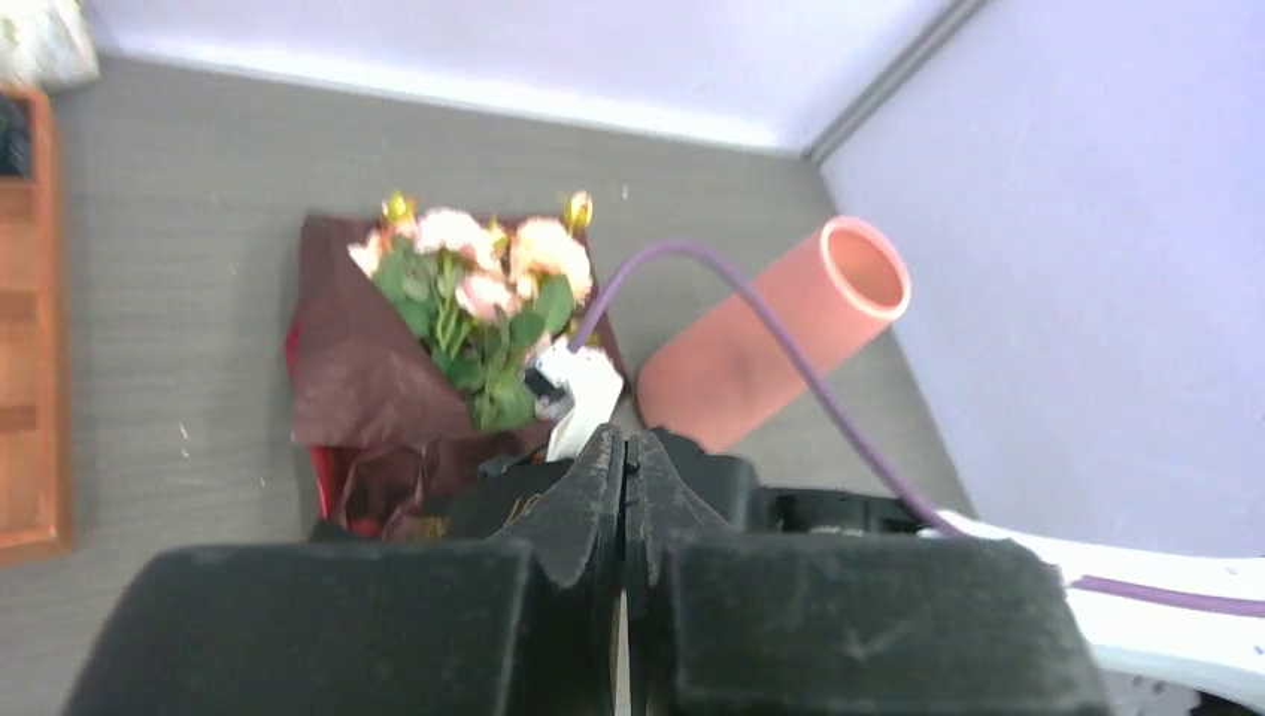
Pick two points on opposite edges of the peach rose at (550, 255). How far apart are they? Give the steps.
Actual size ≈ 7.6 cm
Endpoints: (511, 243), (591, 268)
Size in pixels = √((591 − 511)² + (268 − 243)²) = 84 px
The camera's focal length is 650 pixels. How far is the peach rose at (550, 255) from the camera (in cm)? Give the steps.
Depth = focal length × actual size ÷ size in pixels = 650 × 7.6 ÷ 84 = 58.8 cm
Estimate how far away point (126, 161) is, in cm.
53.4
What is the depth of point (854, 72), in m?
0.915
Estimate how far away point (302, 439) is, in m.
0.421
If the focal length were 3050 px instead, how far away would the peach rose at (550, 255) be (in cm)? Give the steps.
Depth = focal length × actual size ÷ size in pixels = 3050 × 7.6 ÷ 84 = 276.0 cm
